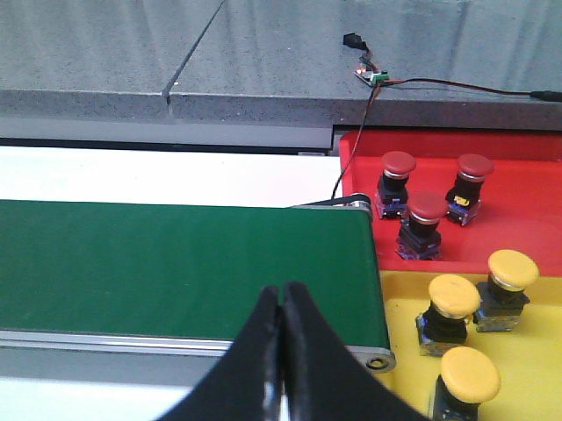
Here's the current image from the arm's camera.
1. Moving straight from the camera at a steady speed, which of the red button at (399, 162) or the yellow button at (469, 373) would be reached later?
the red button
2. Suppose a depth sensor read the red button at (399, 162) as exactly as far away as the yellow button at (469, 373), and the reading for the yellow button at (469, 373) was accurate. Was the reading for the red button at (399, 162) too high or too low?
too low
